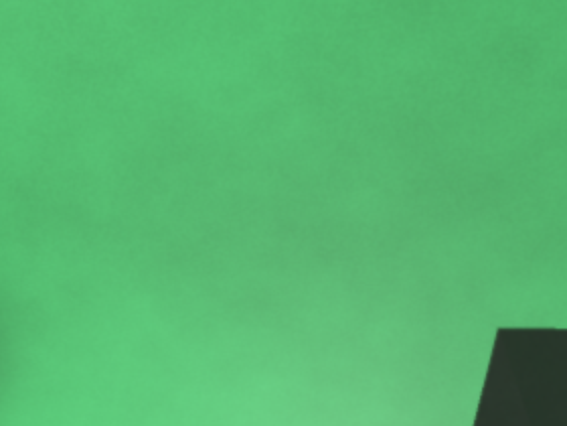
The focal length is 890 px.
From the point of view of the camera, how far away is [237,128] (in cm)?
17.3

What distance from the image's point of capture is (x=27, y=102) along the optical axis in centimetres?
16.7

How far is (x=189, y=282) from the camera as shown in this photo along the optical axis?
0.198 metres

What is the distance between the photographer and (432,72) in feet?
0.551
